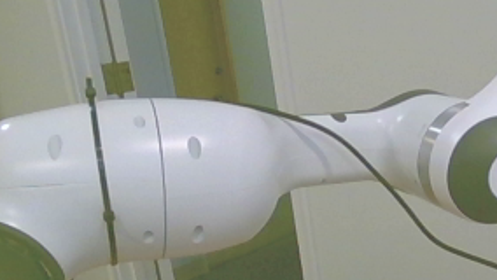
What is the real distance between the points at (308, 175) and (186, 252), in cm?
15.9
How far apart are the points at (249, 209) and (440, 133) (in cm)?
17.6
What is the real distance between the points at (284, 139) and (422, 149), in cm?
11.1
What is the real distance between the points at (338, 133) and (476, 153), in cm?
13.0
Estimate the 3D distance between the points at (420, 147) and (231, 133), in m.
0.179
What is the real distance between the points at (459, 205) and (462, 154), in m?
0.041
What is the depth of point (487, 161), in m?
0.510
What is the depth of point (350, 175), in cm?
60.7
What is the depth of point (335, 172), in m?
0.595
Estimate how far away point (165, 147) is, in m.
0.426
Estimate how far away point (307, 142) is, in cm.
57.2
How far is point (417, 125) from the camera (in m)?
0.575
